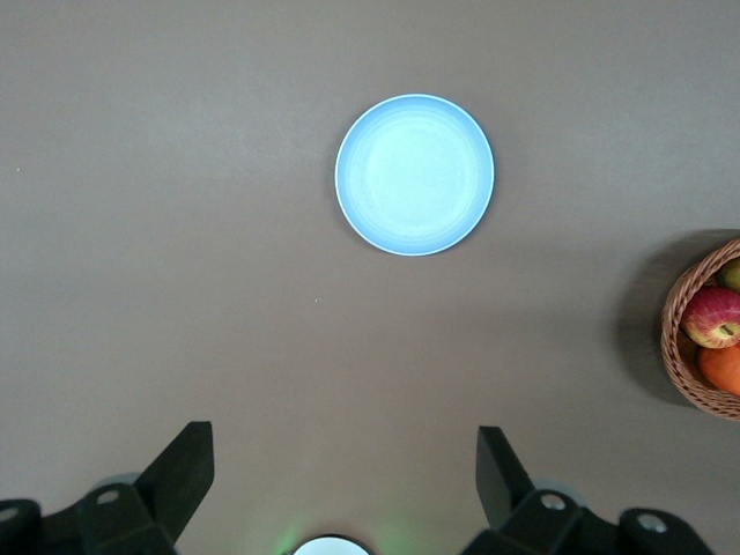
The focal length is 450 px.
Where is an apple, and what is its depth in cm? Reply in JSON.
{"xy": [710, 320], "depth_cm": 52.2}
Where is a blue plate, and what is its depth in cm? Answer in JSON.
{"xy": [414, 161], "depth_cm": 57.4}
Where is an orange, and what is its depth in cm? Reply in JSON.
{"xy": [718, 364], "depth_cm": 54.6}
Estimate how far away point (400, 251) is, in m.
0.586
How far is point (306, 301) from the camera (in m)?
0.630
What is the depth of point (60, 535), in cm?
9.9
